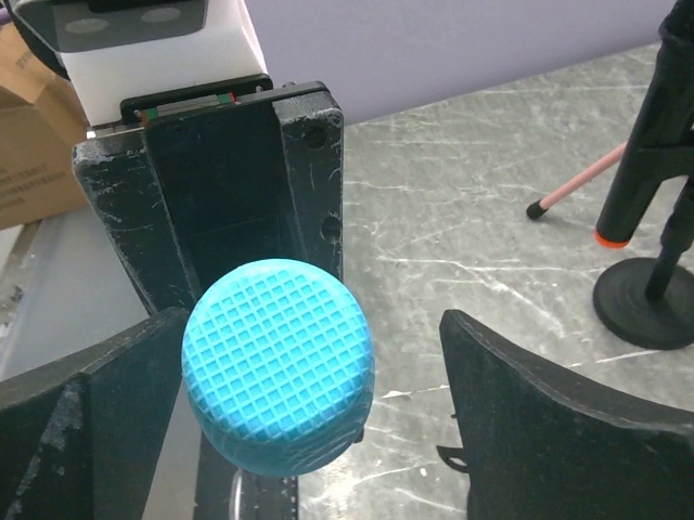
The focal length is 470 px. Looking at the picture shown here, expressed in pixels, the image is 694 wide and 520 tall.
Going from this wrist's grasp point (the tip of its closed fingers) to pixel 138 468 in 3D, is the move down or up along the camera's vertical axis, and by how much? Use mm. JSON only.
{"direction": "down", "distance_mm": 31}

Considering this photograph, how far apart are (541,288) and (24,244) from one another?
3.042ft

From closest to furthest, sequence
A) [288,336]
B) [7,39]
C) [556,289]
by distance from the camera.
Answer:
[288,336]
[556,289]
[7,39]

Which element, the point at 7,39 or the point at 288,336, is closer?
the point at 288,336

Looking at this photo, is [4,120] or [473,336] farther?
[4,120]

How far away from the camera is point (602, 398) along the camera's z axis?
0.08m

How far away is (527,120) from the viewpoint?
0.74 m

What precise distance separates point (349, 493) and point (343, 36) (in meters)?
0.66

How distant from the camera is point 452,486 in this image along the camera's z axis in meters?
0.46

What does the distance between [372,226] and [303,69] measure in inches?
12.54

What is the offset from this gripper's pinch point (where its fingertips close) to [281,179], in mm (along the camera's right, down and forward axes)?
(-12, -46, 14)

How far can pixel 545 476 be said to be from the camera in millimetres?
77

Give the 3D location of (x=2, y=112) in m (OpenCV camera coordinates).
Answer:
(-0.556, -0.239, 0.733)

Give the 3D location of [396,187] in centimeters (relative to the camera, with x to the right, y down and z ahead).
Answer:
(7.5, -11.1, 72.5)

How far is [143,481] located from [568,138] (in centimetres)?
73.0

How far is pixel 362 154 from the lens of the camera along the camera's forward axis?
0.79 meters

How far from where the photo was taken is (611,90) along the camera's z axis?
731mm

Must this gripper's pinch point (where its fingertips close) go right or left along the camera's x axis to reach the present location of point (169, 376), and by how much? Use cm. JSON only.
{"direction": "left", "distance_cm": 3.9}

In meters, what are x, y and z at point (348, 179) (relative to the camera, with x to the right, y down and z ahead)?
(0.002, -0.131, 0.764)

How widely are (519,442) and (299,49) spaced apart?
2.588 feet

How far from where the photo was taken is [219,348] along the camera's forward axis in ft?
0.30

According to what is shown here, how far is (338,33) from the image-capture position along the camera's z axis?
755 millimetres

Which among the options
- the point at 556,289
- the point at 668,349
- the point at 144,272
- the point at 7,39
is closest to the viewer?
the point at 144,272

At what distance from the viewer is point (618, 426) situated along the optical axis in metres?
0.06

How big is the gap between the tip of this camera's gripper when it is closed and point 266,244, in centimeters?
3.5

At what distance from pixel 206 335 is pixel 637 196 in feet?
1.36

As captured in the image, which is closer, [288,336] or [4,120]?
[288,336]
